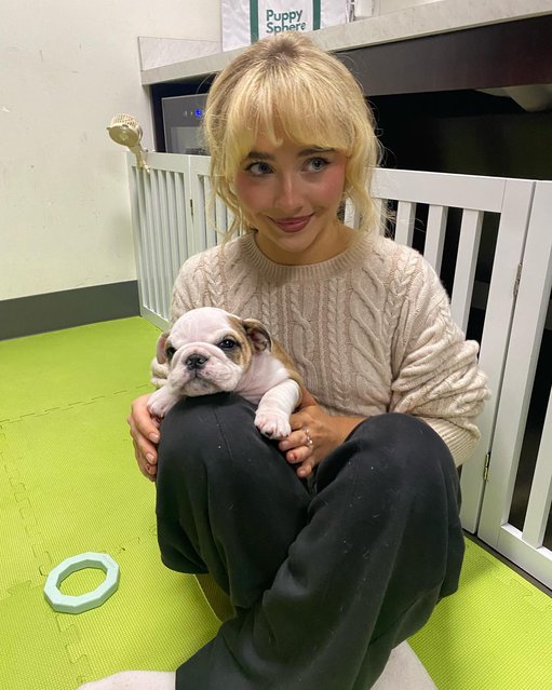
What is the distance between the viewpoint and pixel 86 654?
862mm

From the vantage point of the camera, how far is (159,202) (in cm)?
204

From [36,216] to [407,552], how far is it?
1926 millimetres

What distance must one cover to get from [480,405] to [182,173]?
1.33 meters

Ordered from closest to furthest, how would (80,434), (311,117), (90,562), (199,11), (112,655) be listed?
(311,117) < (112,655) < (90,562) < (80,434) < (199,11)

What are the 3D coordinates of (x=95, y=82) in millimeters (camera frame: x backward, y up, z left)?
(-2041, 993, 683)

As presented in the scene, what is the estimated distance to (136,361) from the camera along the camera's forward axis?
1.94 m

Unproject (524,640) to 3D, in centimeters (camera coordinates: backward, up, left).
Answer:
(-88, -48, -41)

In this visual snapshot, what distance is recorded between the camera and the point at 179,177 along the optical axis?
1.85 m

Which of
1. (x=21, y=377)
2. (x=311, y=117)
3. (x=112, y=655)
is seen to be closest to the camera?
(x=311, y=117)

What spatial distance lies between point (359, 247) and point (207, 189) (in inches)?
38.4

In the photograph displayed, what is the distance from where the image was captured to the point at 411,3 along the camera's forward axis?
7.20ft

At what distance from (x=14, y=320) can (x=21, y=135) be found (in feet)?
2.26

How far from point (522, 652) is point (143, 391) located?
1.22 m

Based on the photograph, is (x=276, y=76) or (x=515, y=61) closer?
(x=276, y=76)

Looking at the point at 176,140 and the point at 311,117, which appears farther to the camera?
the point at 176,140

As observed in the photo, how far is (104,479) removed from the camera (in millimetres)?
1299

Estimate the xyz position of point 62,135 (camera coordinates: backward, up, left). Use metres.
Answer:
(-2.02, 0.79, 0.80)

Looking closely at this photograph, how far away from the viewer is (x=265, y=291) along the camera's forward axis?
2.95ft

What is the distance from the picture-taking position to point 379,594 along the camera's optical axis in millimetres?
615

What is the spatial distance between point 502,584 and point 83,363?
1.49m

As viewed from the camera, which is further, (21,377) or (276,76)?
(21,377)

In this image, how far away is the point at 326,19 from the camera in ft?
6.98
